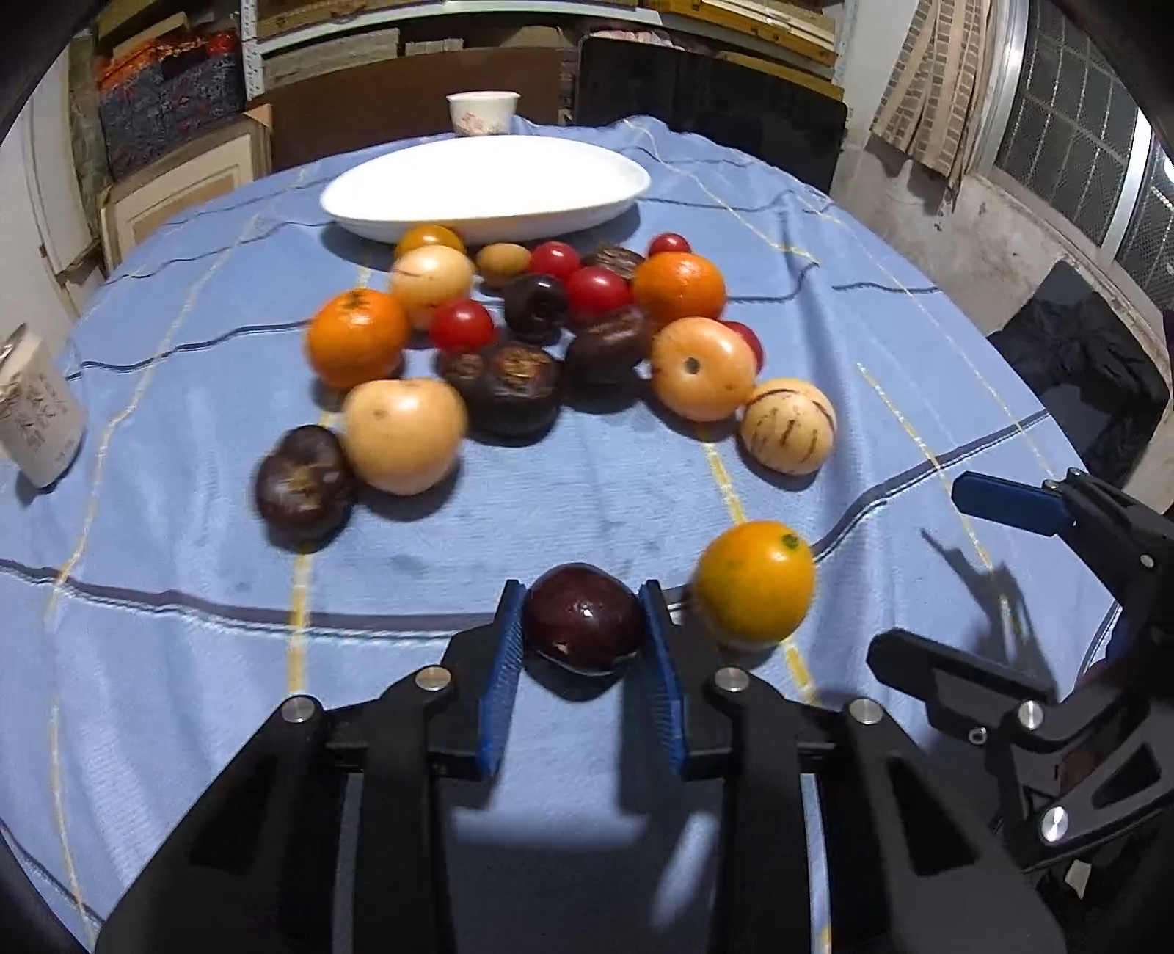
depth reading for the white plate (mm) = 320
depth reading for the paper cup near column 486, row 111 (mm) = 328
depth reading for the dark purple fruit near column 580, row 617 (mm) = 102
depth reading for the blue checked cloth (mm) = 89
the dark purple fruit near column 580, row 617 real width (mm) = 30
